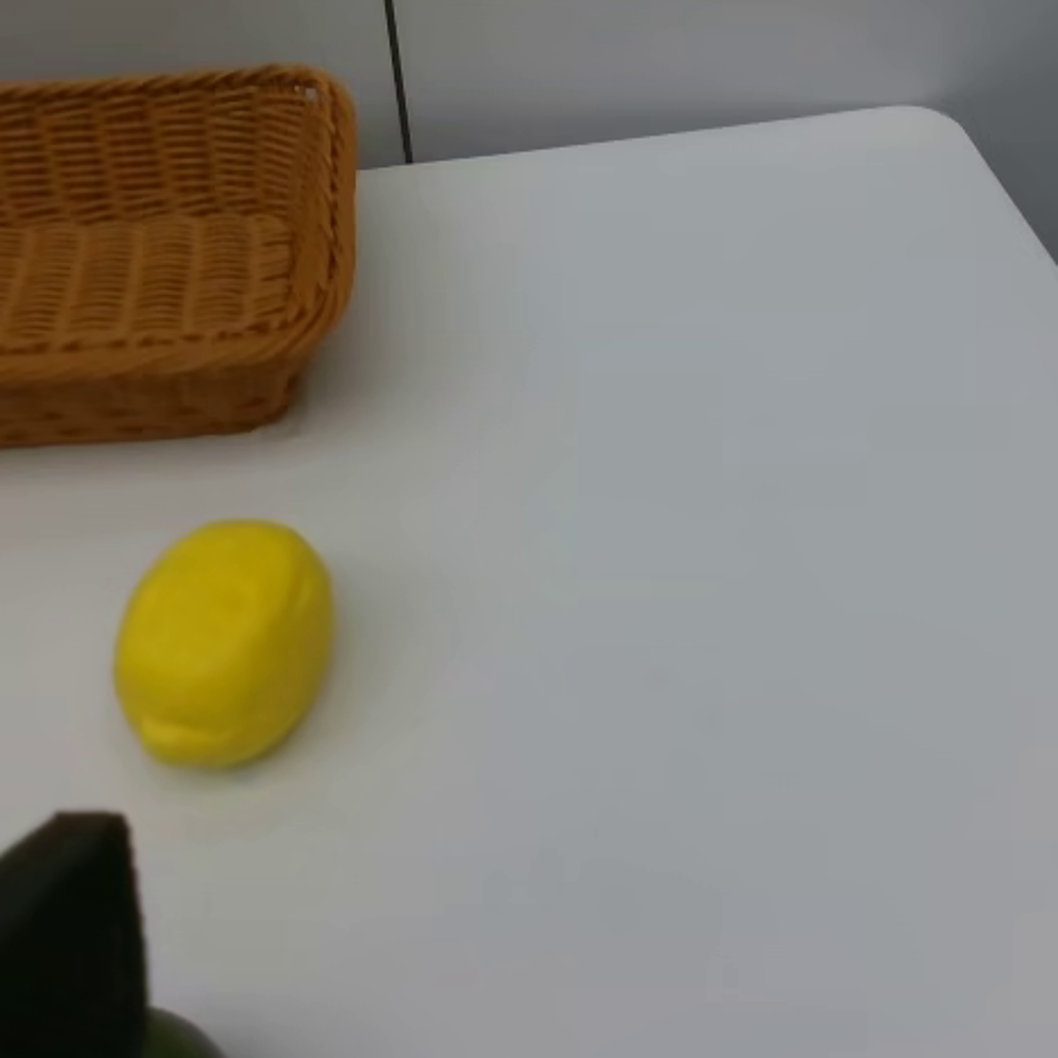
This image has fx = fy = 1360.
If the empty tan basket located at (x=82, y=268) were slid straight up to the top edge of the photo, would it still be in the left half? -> yes
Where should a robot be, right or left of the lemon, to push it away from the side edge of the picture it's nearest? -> left
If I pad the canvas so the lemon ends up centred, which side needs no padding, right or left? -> right
